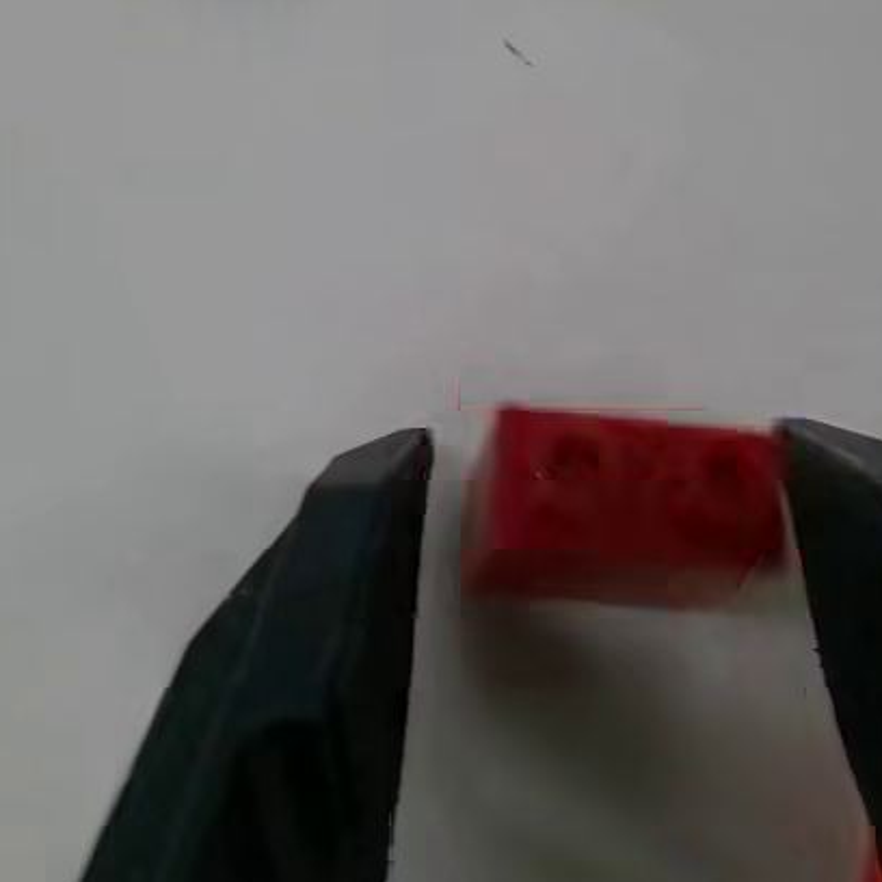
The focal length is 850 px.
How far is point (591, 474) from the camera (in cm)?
9.5
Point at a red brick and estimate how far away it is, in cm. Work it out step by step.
Position in the image: (632, 496)
Edges: (481, 497), (780, 524)
Size in the image = √((780 - 481)² + (524 - 497)²) = 300 px
True size ≈ 3.4 cm
Distance from the camera = focal length · true size / size in the image = 850 · 3.4 / 300 = 9.6 cm
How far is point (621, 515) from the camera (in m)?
0.094
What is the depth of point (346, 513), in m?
0.077
